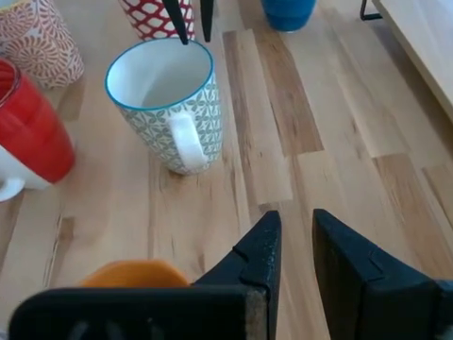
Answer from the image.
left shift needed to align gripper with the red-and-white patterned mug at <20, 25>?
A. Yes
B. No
A
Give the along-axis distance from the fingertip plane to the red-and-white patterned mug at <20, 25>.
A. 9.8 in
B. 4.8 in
A
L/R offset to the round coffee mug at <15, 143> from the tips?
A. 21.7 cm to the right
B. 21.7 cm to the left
B
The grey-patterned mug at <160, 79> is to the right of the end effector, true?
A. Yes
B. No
B
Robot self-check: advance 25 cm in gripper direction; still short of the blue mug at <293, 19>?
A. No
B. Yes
B
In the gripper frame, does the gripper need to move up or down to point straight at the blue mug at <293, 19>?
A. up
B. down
A
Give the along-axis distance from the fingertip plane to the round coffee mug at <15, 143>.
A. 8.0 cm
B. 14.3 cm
B
